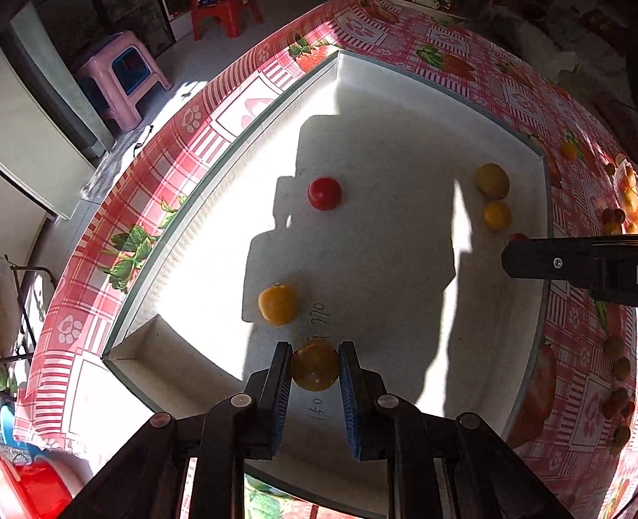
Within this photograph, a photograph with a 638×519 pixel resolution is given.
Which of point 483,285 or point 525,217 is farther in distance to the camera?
point 525,217

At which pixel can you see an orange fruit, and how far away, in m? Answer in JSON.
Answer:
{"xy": [315, 365], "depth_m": 0.108}

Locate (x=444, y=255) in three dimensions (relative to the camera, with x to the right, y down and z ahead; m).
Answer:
(0.080, -0.004, 0.157)

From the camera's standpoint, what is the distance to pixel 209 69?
1.130 meters

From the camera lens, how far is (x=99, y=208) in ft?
0.332

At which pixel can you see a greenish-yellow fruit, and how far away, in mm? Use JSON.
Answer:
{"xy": [492, 181], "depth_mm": 161}

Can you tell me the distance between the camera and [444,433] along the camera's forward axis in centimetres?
6.1

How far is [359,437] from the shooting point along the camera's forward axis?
64 millimetres

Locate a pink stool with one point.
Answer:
(124, 75)

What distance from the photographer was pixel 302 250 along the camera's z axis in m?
0.154

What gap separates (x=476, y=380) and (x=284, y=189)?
171mm

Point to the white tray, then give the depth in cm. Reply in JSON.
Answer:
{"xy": [400, 84], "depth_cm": 19.6}

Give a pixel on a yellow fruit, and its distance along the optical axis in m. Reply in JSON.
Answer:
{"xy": [277, 305], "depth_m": 0.128}

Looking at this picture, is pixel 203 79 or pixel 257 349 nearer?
pixel 257 349

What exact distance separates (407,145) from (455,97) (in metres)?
0.071

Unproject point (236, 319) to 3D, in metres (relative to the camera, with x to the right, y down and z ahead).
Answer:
(-0.045, 0.032, 0.139)

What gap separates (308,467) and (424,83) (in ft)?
0.951

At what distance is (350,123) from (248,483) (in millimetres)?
259

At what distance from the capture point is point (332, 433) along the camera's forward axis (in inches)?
4.74

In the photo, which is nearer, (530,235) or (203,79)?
(530,235)

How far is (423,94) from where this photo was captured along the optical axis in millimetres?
193

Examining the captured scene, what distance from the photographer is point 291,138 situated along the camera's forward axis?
185mm
